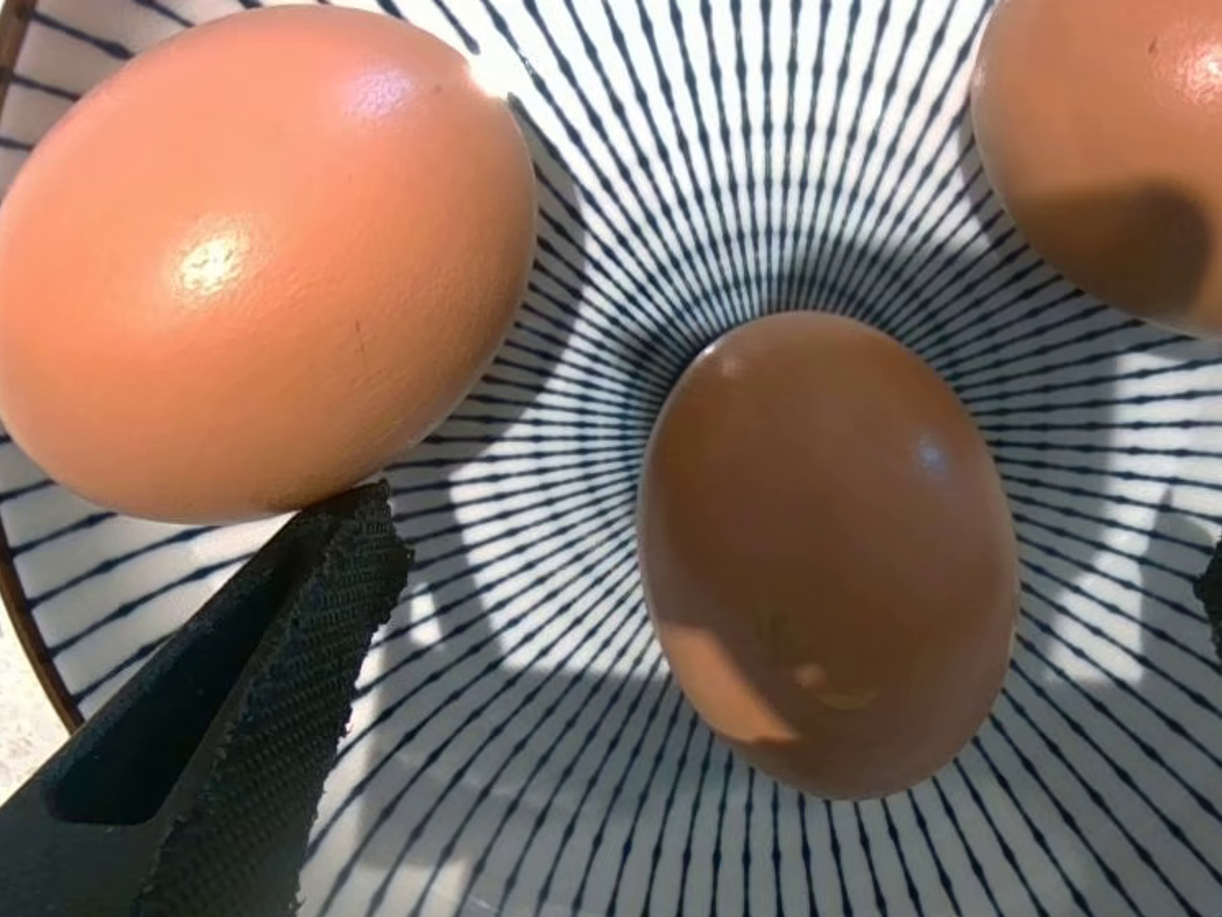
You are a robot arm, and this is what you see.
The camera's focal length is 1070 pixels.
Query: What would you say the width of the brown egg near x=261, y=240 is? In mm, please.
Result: 55
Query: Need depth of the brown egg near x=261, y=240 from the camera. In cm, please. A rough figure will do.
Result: 9
